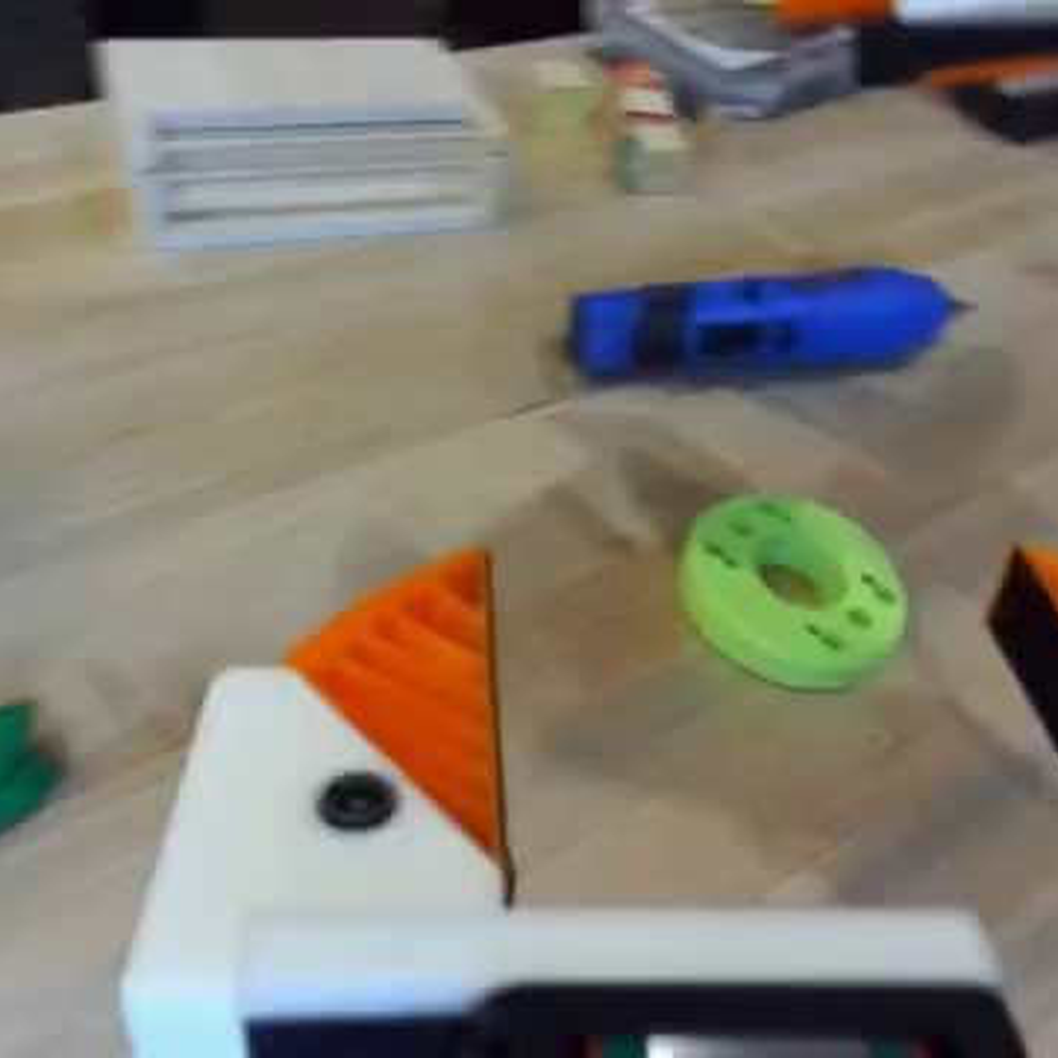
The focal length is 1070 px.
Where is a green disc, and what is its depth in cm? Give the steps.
Position in the image: (792, 589)
Endpoints: (689, 540), (896, 643)
Span in pixels = sqrt((896 - 689)^2 + (643 - 540)^2) = 231 px
True span ≈ 8.7 cm
Depth = focal length * true span / span in pixels = 1070 * 8.7 / 231 = 40.3 cm
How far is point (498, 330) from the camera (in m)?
0.522
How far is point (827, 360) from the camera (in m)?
0.529
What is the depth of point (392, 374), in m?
0.488
